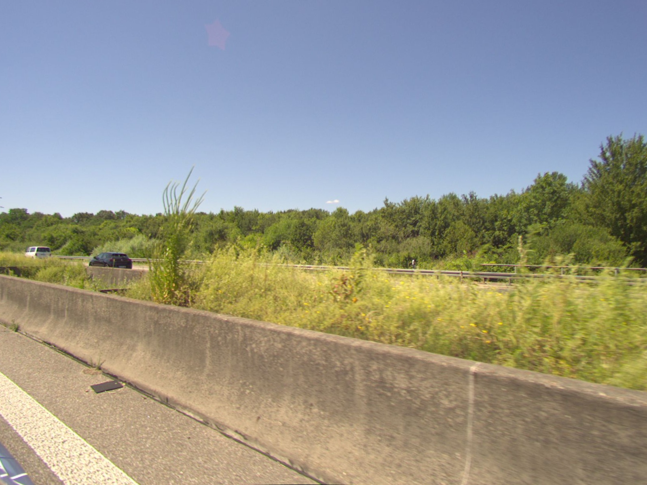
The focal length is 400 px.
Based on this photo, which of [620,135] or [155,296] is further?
[620,135]

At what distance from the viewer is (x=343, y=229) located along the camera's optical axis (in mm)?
51795

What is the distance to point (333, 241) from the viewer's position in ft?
170

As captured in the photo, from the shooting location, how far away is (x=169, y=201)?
4.28 meters

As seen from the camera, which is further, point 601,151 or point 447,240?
point 447,240

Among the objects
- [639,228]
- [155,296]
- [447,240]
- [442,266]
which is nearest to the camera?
[442,266]

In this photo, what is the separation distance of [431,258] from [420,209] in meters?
21.1

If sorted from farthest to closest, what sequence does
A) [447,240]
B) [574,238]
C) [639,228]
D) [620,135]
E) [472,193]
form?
[472,193], [447,240], [620,135], [639,228], [574,238]

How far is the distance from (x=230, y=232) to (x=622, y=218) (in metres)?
52.1

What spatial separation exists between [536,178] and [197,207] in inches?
1636

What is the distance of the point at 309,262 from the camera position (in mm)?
35169

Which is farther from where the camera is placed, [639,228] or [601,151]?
[601,151]

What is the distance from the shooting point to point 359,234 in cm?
5040

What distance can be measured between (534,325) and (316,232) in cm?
5991

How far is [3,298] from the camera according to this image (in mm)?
7966

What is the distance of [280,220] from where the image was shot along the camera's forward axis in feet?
255

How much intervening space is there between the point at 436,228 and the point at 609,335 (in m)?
43.6

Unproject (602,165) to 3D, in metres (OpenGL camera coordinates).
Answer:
(23.34, 6.24, -34.93)

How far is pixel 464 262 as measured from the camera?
2442 cm

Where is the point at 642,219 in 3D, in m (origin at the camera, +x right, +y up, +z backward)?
(23.47, 1.63, -30.80)

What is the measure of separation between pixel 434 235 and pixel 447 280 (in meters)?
42.5

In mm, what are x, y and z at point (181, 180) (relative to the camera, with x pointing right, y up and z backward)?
(-1560, 667, -4365)

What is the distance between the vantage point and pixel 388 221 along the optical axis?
4765 cm
